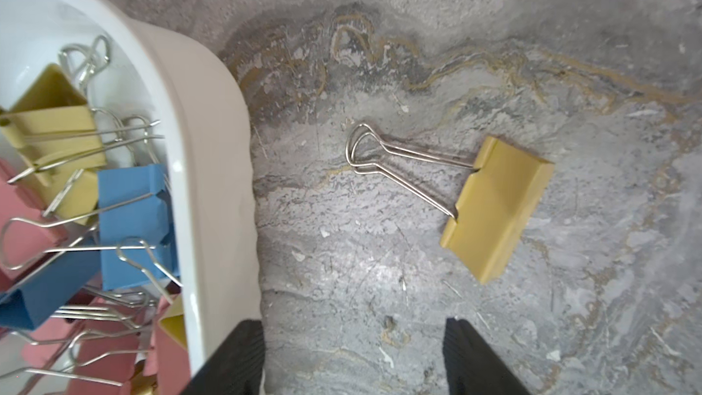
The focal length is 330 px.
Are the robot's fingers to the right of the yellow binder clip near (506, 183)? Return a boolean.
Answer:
False
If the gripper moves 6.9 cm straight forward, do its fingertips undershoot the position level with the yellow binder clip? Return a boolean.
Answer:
False
